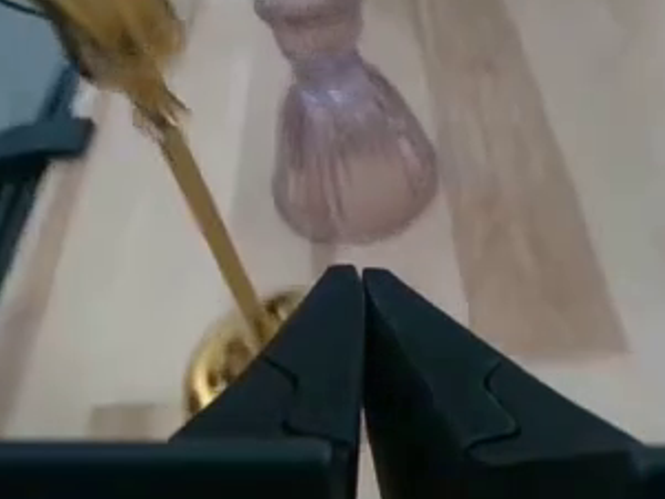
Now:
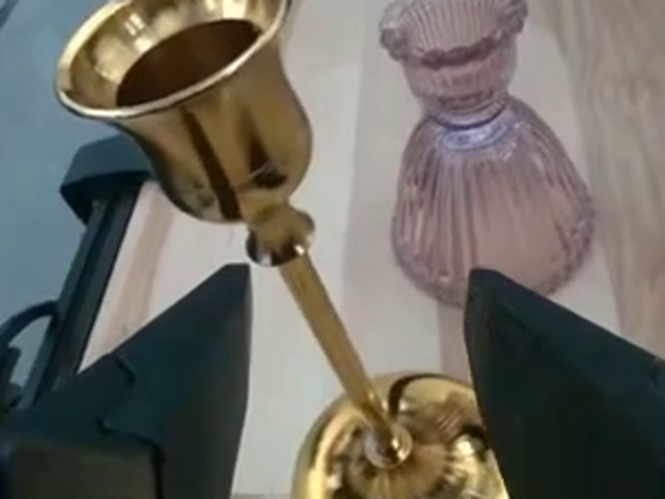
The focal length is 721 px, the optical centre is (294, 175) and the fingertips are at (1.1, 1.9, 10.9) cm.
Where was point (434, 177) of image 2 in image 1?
[302, 133]
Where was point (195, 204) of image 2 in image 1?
[90, 61]
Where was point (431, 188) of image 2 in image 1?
[301, 143]
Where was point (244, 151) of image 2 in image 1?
[120, 27]
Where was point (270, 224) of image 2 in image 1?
[149, 100]
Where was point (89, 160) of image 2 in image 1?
[0, 143]
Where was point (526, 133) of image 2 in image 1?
[378, 93]
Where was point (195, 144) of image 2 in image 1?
[87, 12]
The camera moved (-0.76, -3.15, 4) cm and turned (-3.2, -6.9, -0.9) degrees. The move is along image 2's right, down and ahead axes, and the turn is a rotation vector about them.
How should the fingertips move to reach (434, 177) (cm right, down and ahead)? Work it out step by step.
Same point in image 1: (302, 133)
Lens distortion: small
Without the rotation = (302, 133) rotated by (3.2, 6.9, 0.9) degrees = (391, 93)
Parallax in y = 93 - 177 = -84 px
Pixels from centre = 93 - 175 = -82 px
Depth = (focal length × move down - pixels from centre × move ahead) / parallax = (721 × (-3.15) - (-82) × 4) / (-84) = (-2271.15 - (-328)) / (-84) = -1943.15 / (-84) = 23.1 cm
Right of the camera = (x - centre x) × depth / focal length = (434 - 294) × 23.1 / 721 = 4.5 cm
Down from the camera = (y - centre y) × depth / focal length = (177 - 175) × 23.1 / 721 = 0.1 cm
Offset = (right, down, depth) - fingertips = (4.5, 0.1, 23.1) - (1.1, 1.9, 10.9) = (3.4, -1.8, 12.2) cm
Would the fingertips close on that exact spot? no
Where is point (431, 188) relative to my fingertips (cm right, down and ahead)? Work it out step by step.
Same point in image 1: (301, 143)
Lens distortion: small
Without the rotation = (301, 143) rotated by (3.2, 6.9, 0.9) degrees = (389, 103)
Parallax in y = 103 - 188 = -85 px
Pixels from centre = 103 - 175 = -72 px
Depth = (focal length × move down - pixels from centre × move ahead) / parallax = (721 × (-3.15) - (-72) × 4) / (-85) = (-2271.15 - (-288)) / (-85) = -1983.15 / (-85) = 23.3 cm
Right of the camera = (x - centre x) × depth / focal length = (431 - 294) × 23.3 / 721 = 4.4 cm
Down from the camera = (y - centre y) × depth / focal length = (188 - 175) × 23.3 / 721 = 0.4 cm
Offset = (right, down, depth) - fingertips = (4.4, 0.4, 23.3) - (1.1, 1.9, 10.9) = (3.3, -1.5, 12.4) cm
Would the fingertips close on that exact spot? no
